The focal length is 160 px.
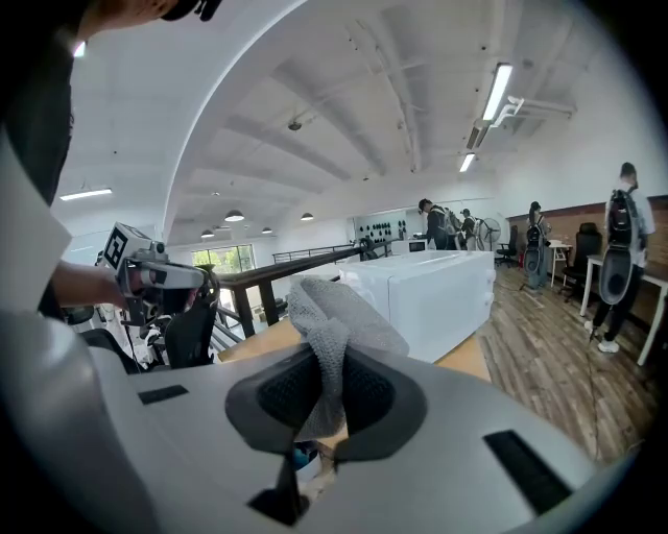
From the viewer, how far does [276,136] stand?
297.8cm

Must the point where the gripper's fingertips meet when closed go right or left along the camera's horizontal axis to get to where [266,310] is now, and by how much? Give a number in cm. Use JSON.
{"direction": "left", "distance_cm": 36.4}

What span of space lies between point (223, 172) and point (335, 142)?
124.97 inches

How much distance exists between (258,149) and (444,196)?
19.482 feet

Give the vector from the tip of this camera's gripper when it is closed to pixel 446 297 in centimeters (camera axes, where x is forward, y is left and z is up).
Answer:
(20.6, -26.5, -2.3)

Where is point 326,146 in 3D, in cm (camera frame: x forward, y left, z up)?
(375.6, 20.1, 325.2)

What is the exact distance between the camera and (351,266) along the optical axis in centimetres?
49.4

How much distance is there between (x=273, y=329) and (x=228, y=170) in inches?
191.28

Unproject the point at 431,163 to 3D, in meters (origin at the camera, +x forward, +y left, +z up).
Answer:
(4.339, -3.353, 3.464)

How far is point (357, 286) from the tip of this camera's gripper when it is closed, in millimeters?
327

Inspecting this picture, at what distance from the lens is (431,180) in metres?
4.813

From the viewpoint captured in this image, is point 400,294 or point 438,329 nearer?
point 400,294

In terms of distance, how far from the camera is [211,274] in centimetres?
58.0

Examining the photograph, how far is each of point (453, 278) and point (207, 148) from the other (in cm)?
465.5

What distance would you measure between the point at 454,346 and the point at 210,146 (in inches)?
185.70

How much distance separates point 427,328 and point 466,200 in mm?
6109

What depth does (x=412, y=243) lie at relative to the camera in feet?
8.369

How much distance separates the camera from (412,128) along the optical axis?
2575mm

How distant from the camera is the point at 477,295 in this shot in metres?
0.369

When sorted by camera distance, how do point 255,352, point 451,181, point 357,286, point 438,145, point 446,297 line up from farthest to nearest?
point 451,181 > point 438,145 > point 255,352 > point 357,286 > point 446,297

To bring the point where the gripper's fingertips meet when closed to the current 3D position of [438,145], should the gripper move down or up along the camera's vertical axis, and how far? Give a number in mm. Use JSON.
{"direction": "up", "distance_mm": 3299}

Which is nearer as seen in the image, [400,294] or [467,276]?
[400,294]

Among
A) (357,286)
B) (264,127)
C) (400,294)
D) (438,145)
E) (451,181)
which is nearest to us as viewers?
(400,294)

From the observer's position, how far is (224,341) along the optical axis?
45.15 inches

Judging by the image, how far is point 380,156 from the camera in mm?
4347

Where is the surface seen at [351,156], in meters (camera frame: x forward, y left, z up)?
(4.369, -0.555, 3.367)

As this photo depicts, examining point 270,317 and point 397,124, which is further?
point 397,124
